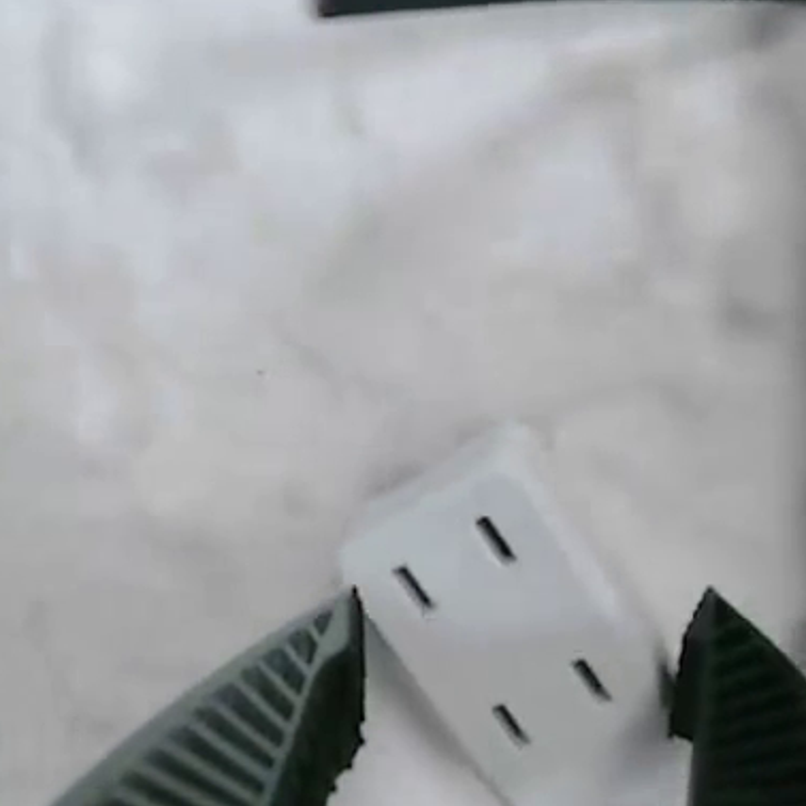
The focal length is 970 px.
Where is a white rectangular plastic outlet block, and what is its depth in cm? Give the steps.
Pixel: (493, 602)
Edges: (434, 709), (620, 595)
Size in pixels = sqrt((620 - 434)^2 + (709 - 595)^2) = 218 px
True size: about 2.9 cm
Distance from the camera = focal length * true size / size in pixels = 970 * 2.9 / 218 = 12.9 cm
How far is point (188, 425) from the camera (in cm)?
12.6
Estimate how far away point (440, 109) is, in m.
0.11
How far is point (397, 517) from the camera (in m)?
0.12
